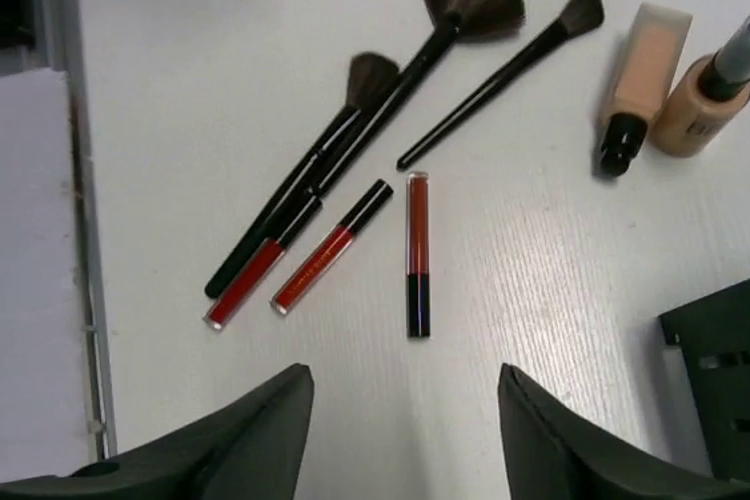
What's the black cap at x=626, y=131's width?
Close to 0.8 inches.
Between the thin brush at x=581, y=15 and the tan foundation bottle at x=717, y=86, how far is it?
I get 4.5 inches.
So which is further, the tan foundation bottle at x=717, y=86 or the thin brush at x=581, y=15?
It would be the thin brush.
